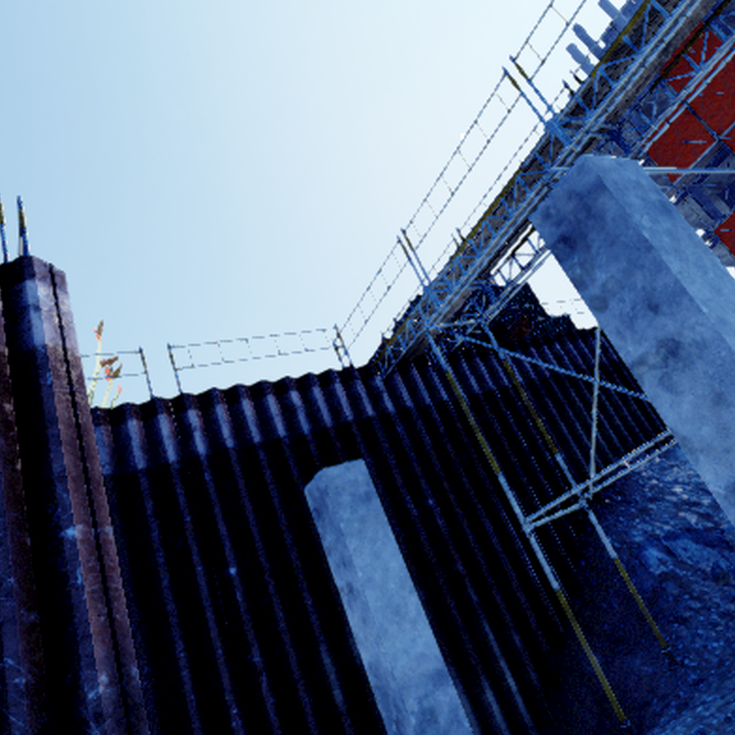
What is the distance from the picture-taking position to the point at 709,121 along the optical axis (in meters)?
34.9

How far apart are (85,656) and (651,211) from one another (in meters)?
5.56

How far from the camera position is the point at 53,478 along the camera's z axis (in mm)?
6015

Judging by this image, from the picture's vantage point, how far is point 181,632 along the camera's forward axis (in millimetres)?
9514

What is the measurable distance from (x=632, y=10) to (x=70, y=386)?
5305cm

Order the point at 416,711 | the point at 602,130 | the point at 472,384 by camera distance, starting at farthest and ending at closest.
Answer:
1. the point at 472,384
2. the point at 602,130
3. the point at 416,711

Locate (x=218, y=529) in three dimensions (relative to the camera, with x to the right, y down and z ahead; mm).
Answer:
(-2365, 2532, 10437)

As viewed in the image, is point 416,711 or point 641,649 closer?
point 416,711

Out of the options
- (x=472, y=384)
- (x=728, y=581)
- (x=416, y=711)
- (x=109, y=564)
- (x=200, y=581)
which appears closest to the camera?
(x=109, y=564)

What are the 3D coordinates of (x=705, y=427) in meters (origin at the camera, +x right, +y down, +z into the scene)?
(1.90, 0.32, 3.29)

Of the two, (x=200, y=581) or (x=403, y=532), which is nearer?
(x=200, y=581)

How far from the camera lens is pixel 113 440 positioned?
1064 centimetres

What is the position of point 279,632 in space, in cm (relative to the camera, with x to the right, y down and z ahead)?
(-130, 399, 1002)

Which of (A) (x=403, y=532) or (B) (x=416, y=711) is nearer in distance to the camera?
(B) (x=416, y=711)

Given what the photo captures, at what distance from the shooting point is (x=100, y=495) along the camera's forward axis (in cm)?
637

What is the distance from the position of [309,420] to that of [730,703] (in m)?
7.93

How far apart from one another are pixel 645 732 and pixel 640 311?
864 cm

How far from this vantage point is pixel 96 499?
6.29 m

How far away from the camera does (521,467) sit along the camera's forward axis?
45.3ft

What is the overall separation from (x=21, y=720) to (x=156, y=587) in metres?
4.69

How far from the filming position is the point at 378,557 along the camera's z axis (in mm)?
7223

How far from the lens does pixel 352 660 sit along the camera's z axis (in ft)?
33.6

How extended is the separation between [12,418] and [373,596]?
13.5 ft
